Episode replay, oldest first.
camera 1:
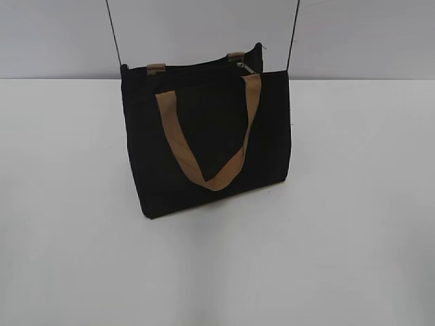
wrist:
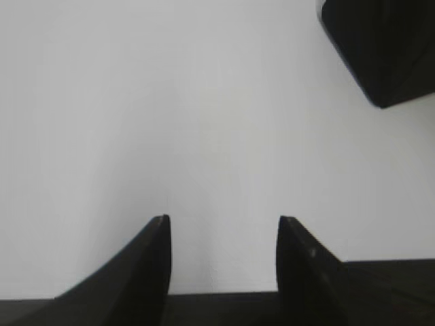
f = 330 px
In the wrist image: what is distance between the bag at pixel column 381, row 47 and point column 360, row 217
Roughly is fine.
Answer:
0.18 m.
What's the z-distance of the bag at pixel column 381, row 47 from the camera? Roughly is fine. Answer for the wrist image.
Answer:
0.35 m.
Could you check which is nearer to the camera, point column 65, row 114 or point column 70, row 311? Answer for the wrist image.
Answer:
Point column 70, row 311.
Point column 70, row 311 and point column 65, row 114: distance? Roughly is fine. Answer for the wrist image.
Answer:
0.34 m.
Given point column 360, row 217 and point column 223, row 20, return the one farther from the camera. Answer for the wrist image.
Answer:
Point column 223, row 20.
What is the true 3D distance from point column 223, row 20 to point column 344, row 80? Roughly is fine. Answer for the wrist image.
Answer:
0.17 m.
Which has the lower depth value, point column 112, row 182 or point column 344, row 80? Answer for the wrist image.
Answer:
Point column 112, row 182.
